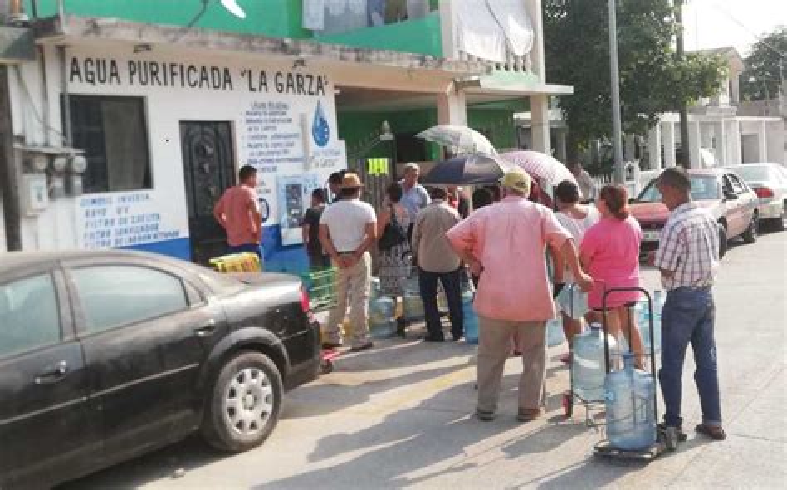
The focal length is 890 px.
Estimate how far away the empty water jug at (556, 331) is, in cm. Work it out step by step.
Edge pixels: (555, 318), (555, 346)
Physical span ≈ 26.8 cm
Span in the image = 346 - 318 = 28 px
Distance from the camera = focal length · physical span / span in the image = 890 · 26.8 / 28 = 851.9 cm
